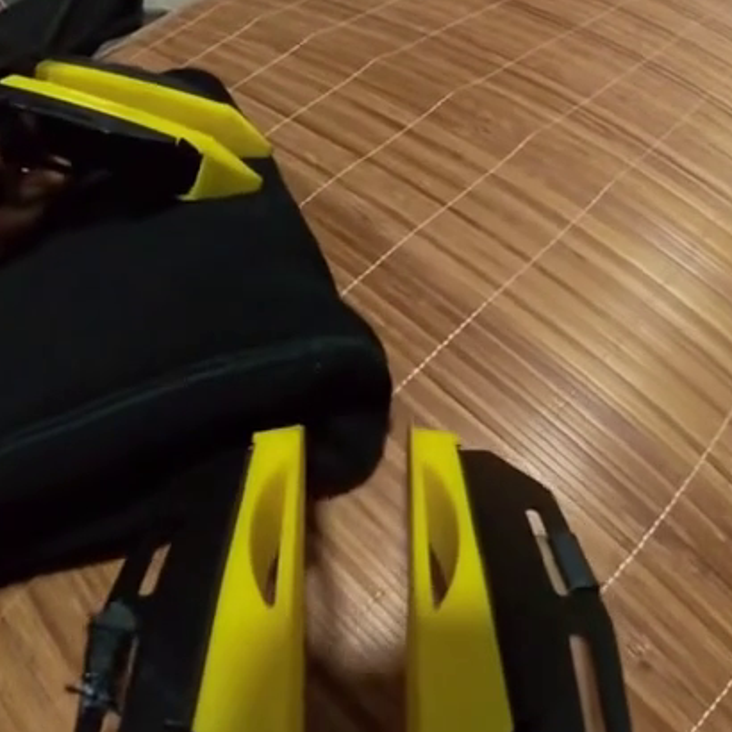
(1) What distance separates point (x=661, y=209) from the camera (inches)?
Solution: 8.8 inches.
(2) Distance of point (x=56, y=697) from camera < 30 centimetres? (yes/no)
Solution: Yes.
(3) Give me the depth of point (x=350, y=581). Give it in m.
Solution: 0.163 metres.
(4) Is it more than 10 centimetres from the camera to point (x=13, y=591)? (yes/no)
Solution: Yes.
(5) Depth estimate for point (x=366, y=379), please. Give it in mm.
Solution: 163 millimetres.
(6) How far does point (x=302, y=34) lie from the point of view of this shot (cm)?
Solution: 33.0 centimetres.
